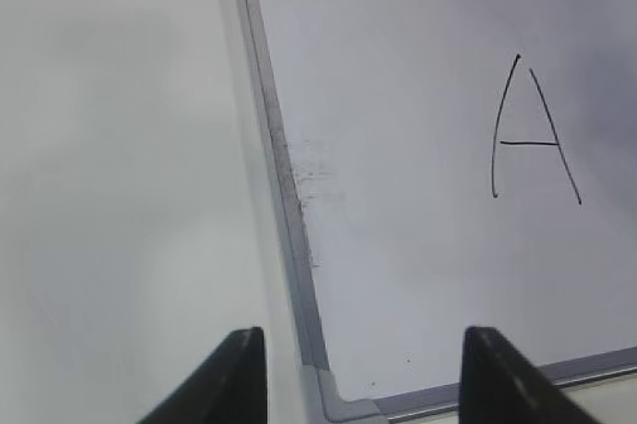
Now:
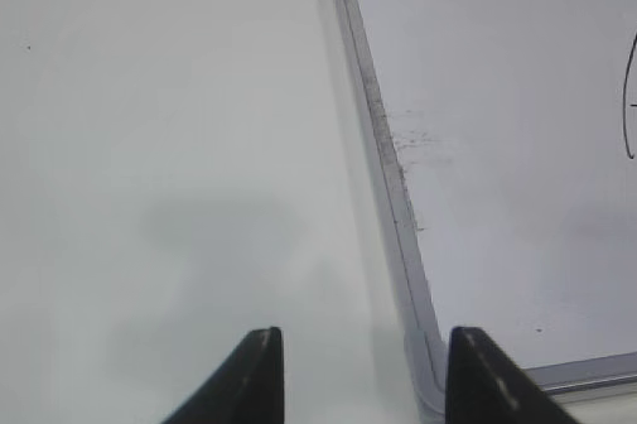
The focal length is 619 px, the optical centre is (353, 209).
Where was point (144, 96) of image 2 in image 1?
[43, 110]
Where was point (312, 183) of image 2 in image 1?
[218, 215]
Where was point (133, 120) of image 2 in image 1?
[34, 139]
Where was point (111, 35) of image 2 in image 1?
[0, 31]
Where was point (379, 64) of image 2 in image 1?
[280, 85]
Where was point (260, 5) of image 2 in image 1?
[159, 1]
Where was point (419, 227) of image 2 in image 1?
[314, 264]
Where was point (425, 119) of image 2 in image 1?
[323, 149]
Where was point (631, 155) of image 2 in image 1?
[495, 194]
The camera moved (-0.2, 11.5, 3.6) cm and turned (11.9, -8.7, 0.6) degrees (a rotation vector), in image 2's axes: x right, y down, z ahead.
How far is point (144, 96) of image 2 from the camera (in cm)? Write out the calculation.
Same point in image 1: (43, 110)
Lens distortion: small
Without the rotation = (43, 110) rotated by (-11.9, 8.7, -0.6) degrees = (155, 244)
Disparity in y = 244 - 96 = 148 px
Pixels from centre = 244 - 209 = 35 px
Depth = (focal length × move down - pixels from centre × move ahead) / disparity = (619 × 11.5 - 35 × 3.6) / 148 = (7118.5 - 126) / 148 = 6992.5 / 148 = 47.2 cm
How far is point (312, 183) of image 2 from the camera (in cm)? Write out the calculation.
Same point in image 1: (218, 215)
Lens distortion: small
Without the rotation = (218, 215) rotated by (-11.9, 8.7, -0.6) degrees = (313, 345)
Disparity in y = 345 - 183 = 162 px
Pixels from centre = 345 - 209 = 136 px
Depth = (focal length × move down - pixels from centre × move ahead) / disparity = (619 × 11.5 - 136 × 3.6) / 162 = (7118.5 - 489.6) / 162 = 6628.9 / 162 = 40.9 cm
